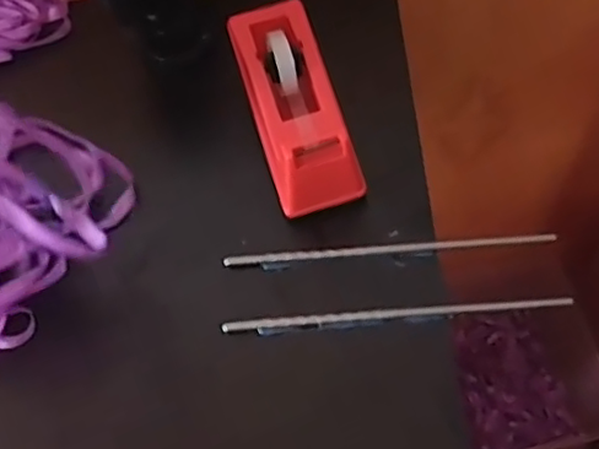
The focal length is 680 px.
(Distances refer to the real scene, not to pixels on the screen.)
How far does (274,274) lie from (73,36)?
330 mm

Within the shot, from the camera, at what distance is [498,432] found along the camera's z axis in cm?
112.3

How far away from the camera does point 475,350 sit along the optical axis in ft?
3.940

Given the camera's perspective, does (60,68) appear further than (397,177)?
Yes

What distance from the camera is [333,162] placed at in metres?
0.451

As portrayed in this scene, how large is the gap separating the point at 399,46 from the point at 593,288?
74.4 cm

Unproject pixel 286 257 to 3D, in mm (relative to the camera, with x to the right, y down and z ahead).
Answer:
(-9, 22, 471)

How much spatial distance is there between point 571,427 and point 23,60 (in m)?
0.991

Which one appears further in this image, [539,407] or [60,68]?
[539,407]

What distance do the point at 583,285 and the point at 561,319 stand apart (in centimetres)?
10.4

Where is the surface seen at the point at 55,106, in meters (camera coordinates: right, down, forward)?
(-0.224, -0.109, 0.640)

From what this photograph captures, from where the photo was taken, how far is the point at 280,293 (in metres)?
0.460

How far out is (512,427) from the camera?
1125 millimetres

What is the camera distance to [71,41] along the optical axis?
64.0cm

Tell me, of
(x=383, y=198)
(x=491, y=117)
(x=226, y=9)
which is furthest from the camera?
(x=491, y=117)

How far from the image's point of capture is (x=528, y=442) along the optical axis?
112.0 centimetres

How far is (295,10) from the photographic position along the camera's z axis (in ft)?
1.683

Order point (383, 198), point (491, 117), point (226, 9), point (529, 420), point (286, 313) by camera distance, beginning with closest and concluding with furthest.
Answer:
point (286, 313), point (383, 198), point (226, 9), point (491, 117), point (529, 420)

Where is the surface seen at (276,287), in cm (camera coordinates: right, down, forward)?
(-1.5, 4.3, 46.2)

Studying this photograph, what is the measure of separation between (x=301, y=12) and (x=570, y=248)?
786 mm

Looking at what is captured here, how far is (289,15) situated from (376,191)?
147 millimetres

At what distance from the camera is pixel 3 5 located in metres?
0.632
